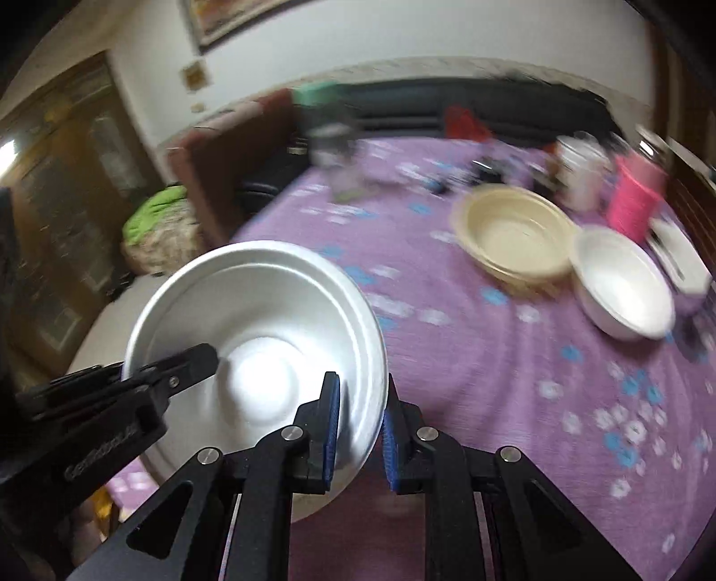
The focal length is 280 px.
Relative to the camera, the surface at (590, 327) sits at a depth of 20.7 centimetres.
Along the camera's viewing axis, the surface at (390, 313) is 27.6 centimetres out.
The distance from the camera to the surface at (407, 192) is 42.0 centimetres.
